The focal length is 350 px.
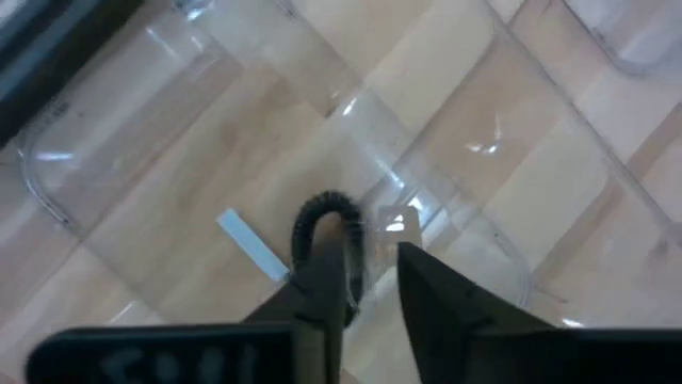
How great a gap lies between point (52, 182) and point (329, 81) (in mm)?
154

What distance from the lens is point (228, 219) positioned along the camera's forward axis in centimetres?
18.8

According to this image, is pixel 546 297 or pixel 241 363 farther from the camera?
pixel 546 297

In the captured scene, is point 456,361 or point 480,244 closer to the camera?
point 456,361

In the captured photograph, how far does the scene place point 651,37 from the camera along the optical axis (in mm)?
231

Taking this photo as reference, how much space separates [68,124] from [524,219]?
259mm

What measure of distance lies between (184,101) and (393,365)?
0.623 ft

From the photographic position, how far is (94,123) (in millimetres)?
176

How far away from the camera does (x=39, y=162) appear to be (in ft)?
0.553

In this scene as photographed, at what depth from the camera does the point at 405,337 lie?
0.201m

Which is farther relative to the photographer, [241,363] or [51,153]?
[51,153]

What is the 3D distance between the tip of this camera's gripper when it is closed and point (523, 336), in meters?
0.066

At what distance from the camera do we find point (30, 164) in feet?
0.547

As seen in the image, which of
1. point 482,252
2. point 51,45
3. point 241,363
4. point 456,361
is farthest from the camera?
point 482,252

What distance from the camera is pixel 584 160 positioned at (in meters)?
0.222

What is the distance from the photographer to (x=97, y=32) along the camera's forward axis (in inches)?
6.44

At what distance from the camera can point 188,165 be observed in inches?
7.36

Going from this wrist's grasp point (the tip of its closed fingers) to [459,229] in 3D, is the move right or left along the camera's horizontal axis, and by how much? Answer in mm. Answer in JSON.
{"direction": "right", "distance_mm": 60}

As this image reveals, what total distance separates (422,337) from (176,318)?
15.3cm

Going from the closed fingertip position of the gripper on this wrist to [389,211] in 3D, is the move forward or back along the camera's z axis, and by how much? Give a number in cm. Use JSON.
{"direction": "forward", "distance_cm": 9.3}

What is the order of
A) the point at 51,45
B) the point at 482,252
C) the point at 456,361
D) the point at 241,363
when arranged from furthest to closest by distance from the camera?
the point at 482,252
the point at 51,45
the point at 456,361
the point at 241,363

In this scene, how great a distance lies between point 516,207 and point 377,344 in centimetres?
11.9

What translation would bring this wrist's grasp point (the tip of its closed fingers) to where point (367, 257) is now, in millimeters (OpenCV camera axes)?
(3, 17, 90)

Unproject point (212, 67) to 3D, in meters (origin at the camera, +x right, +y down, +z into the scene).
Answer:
(-0.073, -0.070, 0.189)

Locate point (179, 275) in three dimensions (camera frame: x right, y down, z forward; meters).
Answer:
(-0.089, 0.044, 0.185)

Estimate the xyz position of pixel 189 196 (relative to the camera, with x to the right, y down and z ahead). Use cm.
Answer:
(-8.4, 0.1, 18.7)

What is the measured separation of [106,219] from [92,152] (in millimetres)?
36
